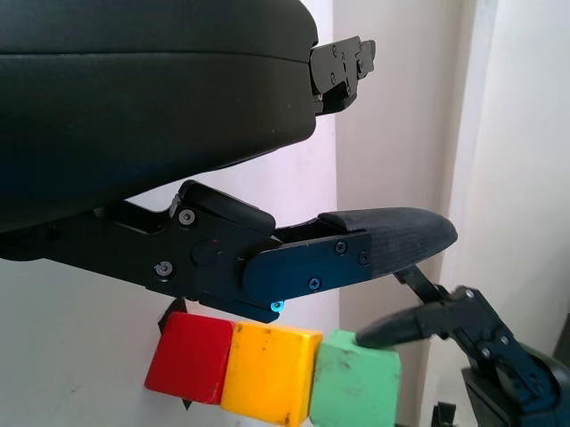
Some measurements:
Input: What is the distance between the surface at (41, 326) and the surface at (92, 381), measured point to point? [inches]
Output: ~1.7 inches
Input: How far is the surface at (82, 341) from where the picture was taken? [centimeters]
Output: I'd say 16.7 centimeters.
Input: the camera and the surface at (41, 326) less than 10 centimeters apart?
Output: no
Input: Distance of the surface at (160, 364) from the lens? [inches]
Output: 8.2 inches from the camera.
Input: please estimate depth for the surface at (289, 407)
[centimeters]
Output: Its depth is about 19.5 centimeters.
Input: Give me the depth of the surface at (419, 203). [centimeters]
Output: I'd estimate 62.9 centimeters.
